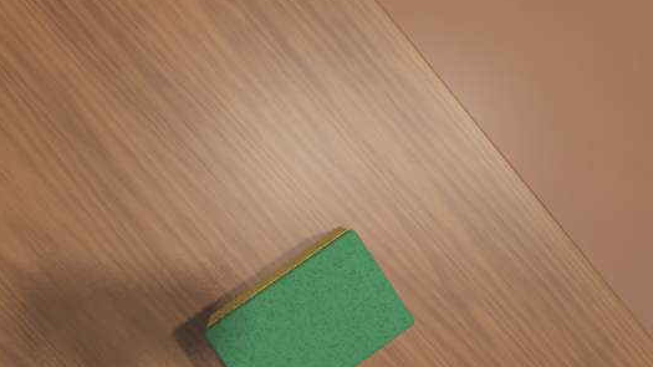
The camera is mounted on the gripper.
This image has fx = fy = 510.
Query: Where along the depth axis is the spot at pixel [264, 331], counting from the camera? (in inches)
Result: 9.8 in
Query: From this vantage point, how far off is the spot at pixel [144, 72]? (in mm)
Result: 279 mm
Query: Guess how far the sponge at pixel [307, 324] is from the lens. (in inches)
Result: 9.9 in
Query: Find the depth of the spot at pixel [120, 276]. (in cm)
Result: 27.4 cm
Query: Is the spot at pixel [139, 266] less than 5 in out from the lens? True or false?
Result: False
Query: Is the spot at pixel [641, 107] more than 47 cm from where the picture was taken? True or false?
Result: True
